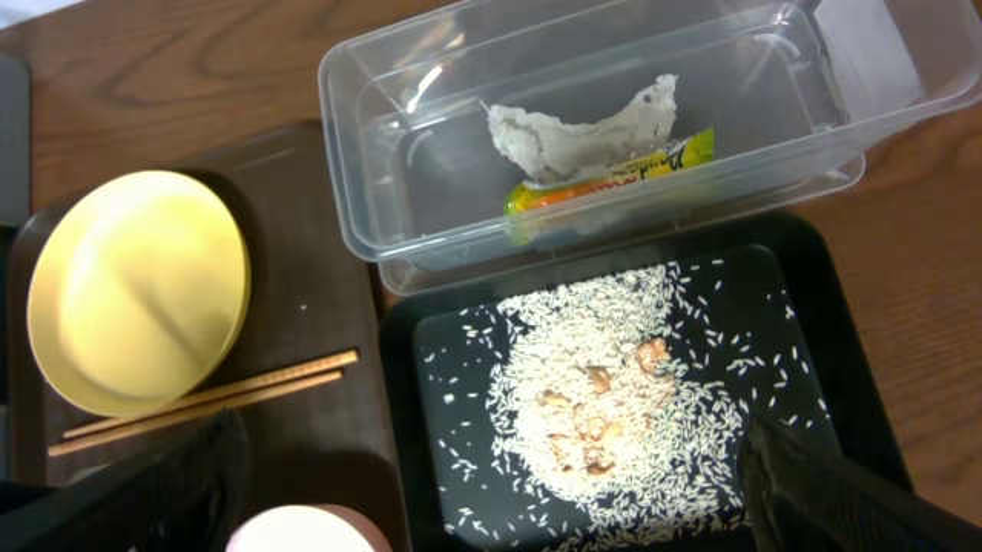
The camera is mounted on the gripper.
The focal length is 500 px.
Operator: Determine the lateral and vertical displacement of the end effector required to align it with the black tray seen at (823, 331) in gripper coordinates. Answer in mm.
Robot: 198 right, 82 down
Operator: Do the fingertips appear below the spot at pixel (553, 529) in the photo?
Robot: no
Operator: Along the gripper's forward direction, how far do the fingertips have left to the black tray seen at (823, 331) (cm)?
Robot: 18.1
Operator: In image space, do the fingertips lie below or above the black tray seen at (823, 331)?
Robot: below
